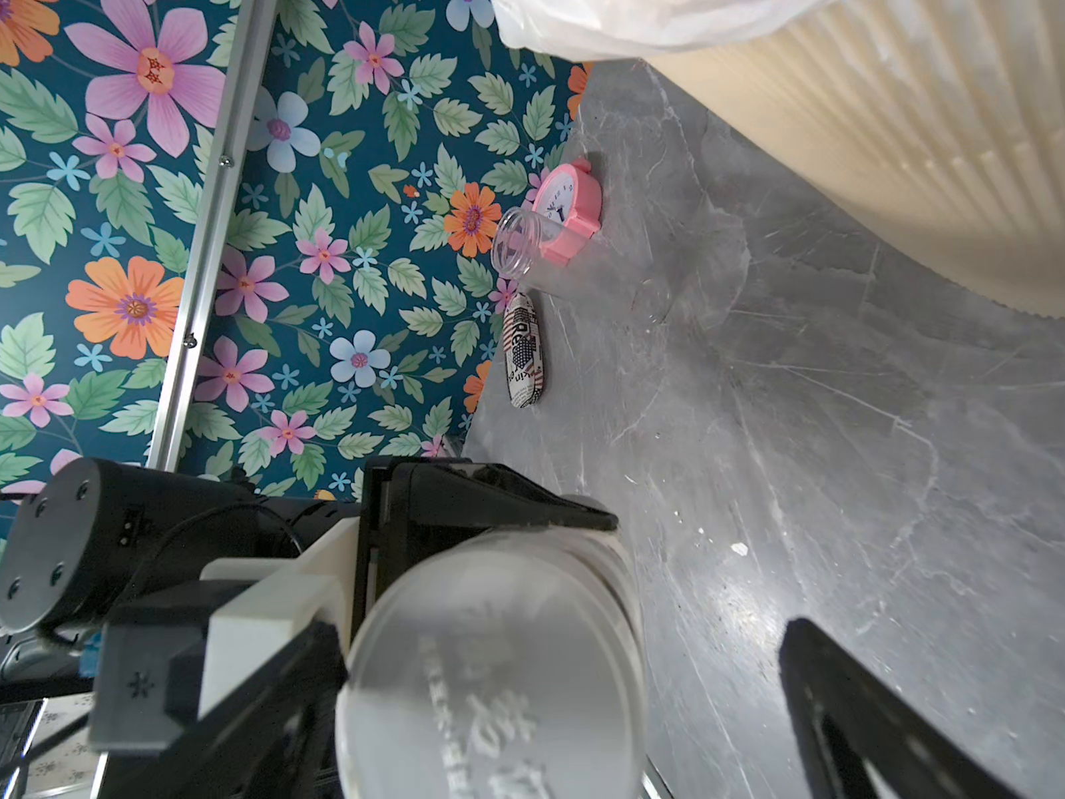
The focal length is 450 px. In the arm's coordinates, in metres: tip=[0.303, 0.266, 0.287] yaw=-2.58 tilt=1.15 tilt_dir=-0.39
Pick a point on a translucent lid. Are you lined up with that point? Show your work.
Translucent lid: pixel (493, 697)
Spot straight below the gripper: (550, 644)
Offset right in the picture: about -0.003 m
Offset up in the picture: about -0.008 m
Picture right, in the arm's axes = (cos(yaw), sin(yaw)) = (cos(-2.58), sin(-2.58)) = (-0.846, -0.533)
Picture up, in the arm's axes = (-sin(yaw), cos(yaw)) = (0.533, -0.846)
Move = offset right * picture right + offset up * picture up = -0.003 * (-0.846, -0.533) + (-0.008) * (0.533, -0.846) = (-0.002, 0.008) m
Target = tip + move = (0.303, 0.266) + (-0.002, 0.008) = (0.301, 0.274) m
Length of the move = sqrt((-0.002)^2 + 0.008^2) = 0.008 m
Lined up (within 0.02 m)? 0.008 < 0.02, so yes
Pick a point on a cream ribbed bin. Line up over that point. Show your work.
Cream ribbed bin: pixel (972, 120)
Spot straight below the gripper: (550, 644)
Offset right in the picture: about 0.085 m
Offset up in the picture: about 0.101 m
Picture right, in the arm's axes = (cos(yaw), sin(yaw)) = (cos(-2.58), sin(-2.58)) = (-0.846, -0.533)
Picture up, in the arm's axes = (-sin(yaw), cos(yaw)) = (0.533, -0.846)
Move = offset right * picture right + offset up * picture up = 0.085 * (-0.846, -0.533) + 0.101 * (0.533, -0.846) = (-0.018, -0.131) m
Target = tip + move = (0.303, 0.266) + (-0.018, -0.131) = (0.285, 0.135) m
Length of the move = sqrt((-0.018)^2 + (-0.131)^2) = 0.132 m
Already lined up (within 0.02 m)? 0.132 >= 0.02, so no
